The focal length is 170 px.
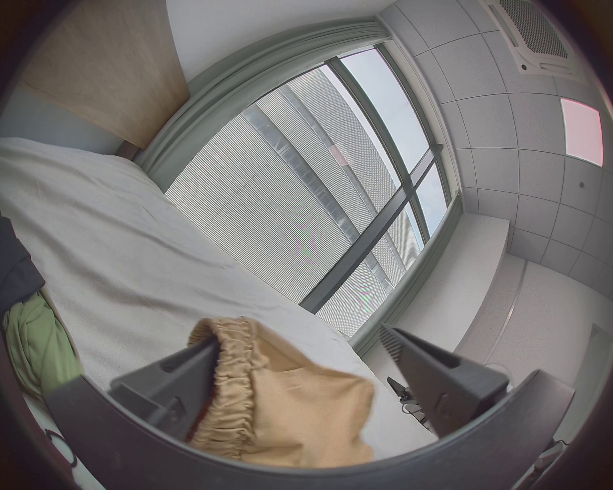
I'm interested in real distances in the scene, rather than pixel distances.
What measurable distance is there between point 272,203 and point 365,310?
1.437 m

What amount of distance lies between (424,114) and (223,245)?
264.3 cm

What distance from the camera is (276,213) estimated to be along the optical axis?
1139 mm

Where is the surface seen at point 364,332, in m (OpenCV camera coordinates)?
(0.626, 0.937, 1.596)

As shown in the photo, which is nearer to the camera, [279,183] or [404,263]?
[279,183]

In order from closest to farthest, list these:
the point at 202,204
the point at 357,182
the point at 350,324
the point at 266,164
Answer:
the point at 202,204 < the point at 266,164 < the point at 357,182 < the point at 350,324

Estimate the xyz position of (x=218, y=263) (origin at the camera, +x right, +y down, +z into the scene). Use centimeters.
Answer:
(-39.0, 8.1, 68.5)

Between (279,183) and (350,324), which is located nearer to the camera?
(279,183)

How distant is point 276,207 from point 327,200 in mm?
410

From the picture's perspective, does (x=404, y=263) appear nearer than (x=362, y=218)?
No

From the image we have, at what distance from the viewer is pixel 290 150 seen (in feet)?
3.475

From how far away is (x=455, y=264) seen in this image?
1.740 meters

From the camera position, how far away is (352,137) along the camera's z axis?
4.031 ft

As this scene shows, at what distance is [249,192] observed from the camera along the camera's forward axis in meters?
1.023

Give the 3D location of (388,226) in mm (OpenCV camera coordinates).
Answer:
(772, -172, 1462)

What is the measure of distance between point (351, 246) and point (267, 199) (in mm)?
868

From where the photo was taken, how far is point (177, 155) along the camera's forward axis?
66.7cm

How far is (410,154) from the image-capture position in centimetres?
159.4

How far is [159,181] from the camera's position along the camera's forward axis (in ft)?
2.204

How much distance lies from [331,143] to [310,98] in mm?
394

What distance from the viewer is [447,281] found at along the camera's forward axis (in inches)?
66.37

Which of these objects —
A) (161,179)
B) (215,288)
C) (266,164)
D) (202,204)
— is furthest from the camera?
(266,164)

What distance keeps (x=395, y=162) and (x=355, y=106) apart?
26.96 inches
